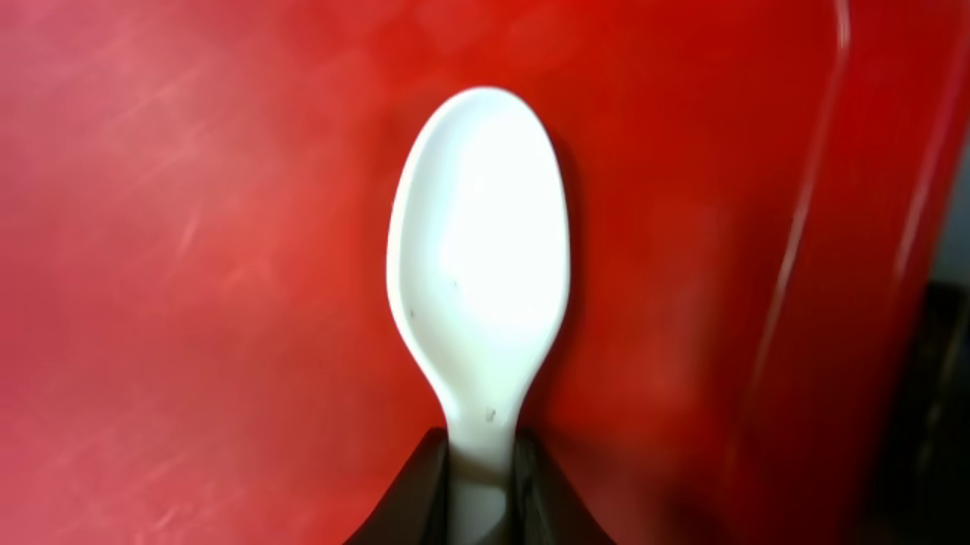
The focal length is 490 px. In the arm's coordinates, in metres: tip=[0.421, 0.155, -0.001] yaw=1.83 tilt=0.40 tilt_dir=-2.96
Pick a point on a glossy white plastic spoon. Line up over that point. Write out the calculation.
Glossy white plastic spoon: at (482, 258)
Going straight down, the gripper lands at: (479, 451)
Error right in the picture: about 0.000 m
Error up in the picture: about 0.037 m
Picture right, in the arm's axes = (cos(yaw), sin(yaw)) = (cos(1.83), sin(1.83)) = (-0.256, 0.967)
Picture up, in the arm's axes = (-sin(yaw), cos(yaw)) = (-0.967, -0.256)
Move = error right * picture right + error up * picture up = 0.000 * (-0.256, 0.967) + 0.037 * (-0.967, -0.256) = (-0.036, -0.009) m
Goal = tip + move = (0.421, 0.155) + (-0.036, -0.009) = (0.385, 0.146) m
Length of the move = sqrt((-0.036)^2 + (-0.009)^2) = 0.037 m
Lined up already (within 0.02 m)? 0.037 >= 0.02, so no
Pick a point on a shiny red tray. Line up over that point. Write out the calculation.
Shiny red tray: at (184, 227)
Going straight down, the gripper lands at: (479, 451)
Error right in the picture: about -0.058 m
Error up in the picture: about 0.042 m
Picture right, in the arm's axes = (cos(yaw), sin(yaw)) = (cos(1.83), sin(1.83)) = (-0.256, 0.967)
Picture up, in the arm's axes = (-sin(yaw), cos(yaw)) = (-0.967, -0.256)
Move = error right * picture right + error up * picture up = -0.058 * (-0.256, 0.967) + 0.042 * (-0.967, -0.256) = (-0.026, -0.067) m
Goal = tip + move = (0.421, 0.155) + (-0.026, -0.067) = (0.395, 0.088) m
Length of the move = sqrt((-0.026)^2 + (-0.067)^2) = 0.072 m
Lined up already (within 0.02 m)? 0.072 >= 0.02, so no
